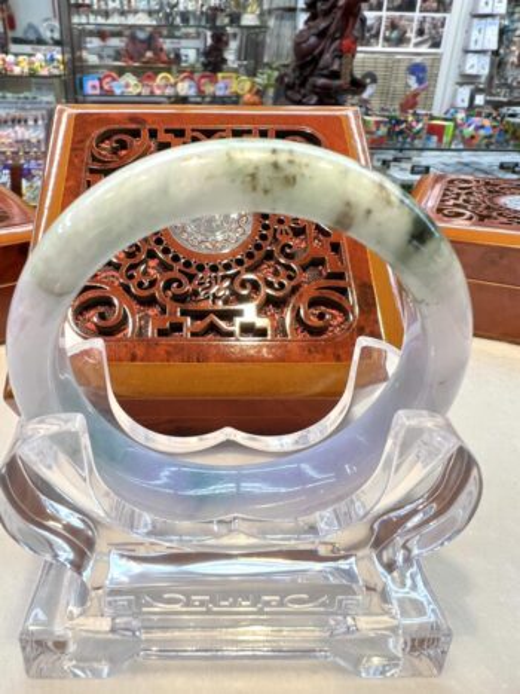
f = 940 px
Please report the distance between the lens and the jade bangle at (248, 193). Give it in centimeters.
14.4 cm.
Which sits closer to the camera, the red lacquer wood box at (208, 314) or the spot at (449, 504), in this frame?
The spot at (449, 504).
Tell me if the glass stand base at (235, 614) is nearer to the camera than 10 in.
Yep.
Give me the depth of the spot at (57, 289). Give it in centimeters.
14.7 cm.
